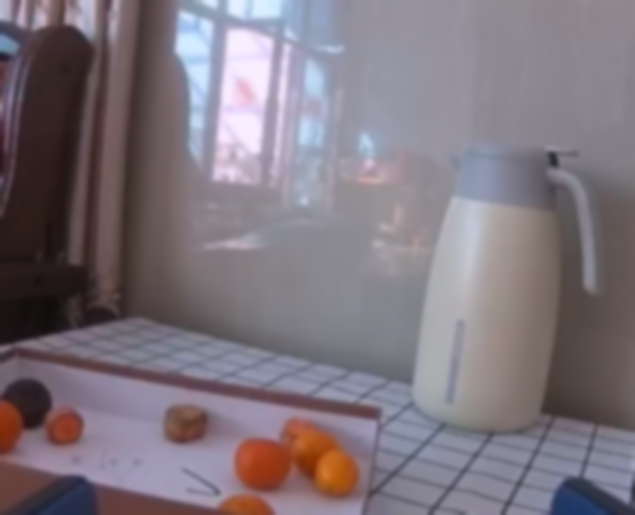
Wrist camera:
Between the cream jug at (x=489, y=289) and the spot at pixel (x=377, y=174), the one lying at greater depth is the spot at pixel (x=377, y=174).
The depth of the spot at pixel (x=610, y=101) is 0.694 m.
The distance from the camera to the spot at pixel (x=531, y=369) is 0.635 m.
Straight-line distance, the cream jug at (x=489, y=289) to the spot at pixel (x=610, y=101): 0.261 m.
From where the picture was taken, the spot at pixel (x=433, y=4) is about 0.781 m away.
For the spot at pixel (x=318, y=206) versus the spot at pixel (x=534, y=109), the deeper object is the spot at pixel (x=318, y=206).
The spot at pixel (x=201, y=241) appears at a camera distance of 0.946 m.
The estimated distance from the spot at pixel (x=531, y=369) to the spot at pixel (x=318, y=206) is 0.346 m.
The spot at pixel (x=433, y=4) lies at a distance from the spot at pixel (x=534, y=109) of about 0.175 m.
